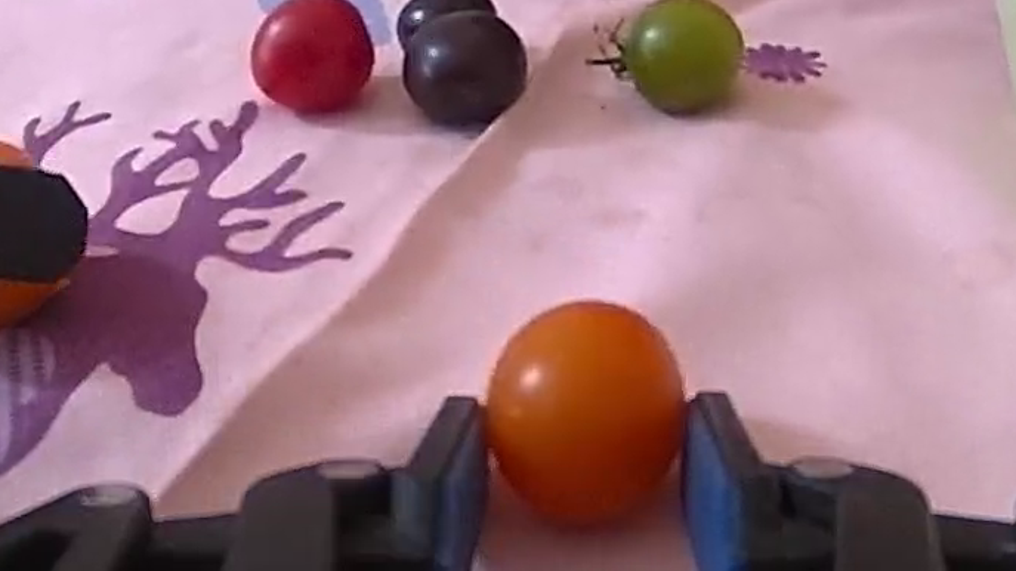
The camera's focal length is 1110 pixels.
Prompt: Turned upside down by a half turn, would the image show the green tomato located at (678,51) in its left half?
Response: yes

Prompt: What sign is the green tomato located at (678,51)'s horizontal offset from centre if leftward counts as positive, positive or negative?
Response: negative

